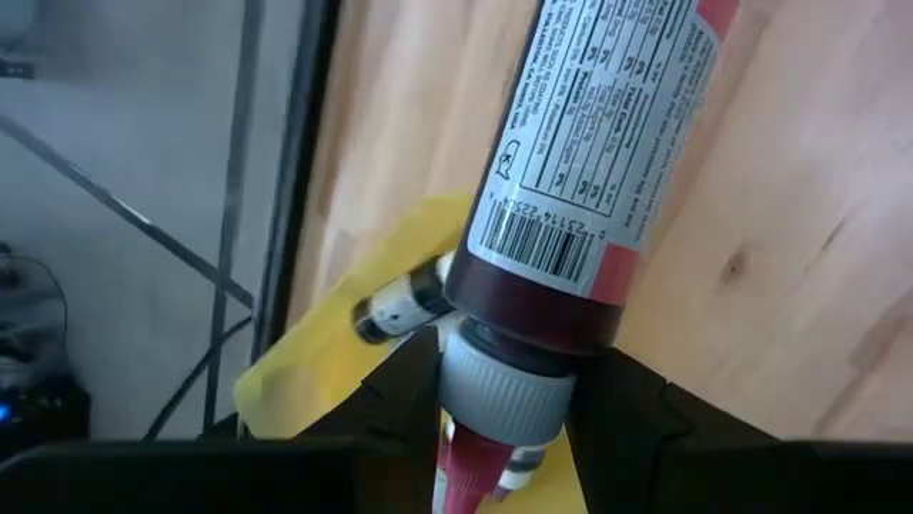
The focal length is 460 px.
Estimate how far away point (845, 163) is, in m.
0.203
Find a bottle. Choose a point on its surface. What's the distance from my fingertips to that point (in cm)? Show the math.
Where the fingertips would meet: at (503, 342), depth ≈ 11.0 cm
Bottle: at (619, 56), depth ≈ 7.3 cm
Forward = object depth − fingertip depth = 7.3 − 11.0 = -3.7 cm
Right of the fingertips ≈ 1.5 cm
Down from the fingertips ≈ -5.2 cm
Distance = √(forward² + right² + down²) = √((-3.7)² + 1.5² + (-5.2)²) = 6.6 cm
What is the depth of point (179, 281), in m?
1.984
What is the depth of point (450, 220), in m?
0.288
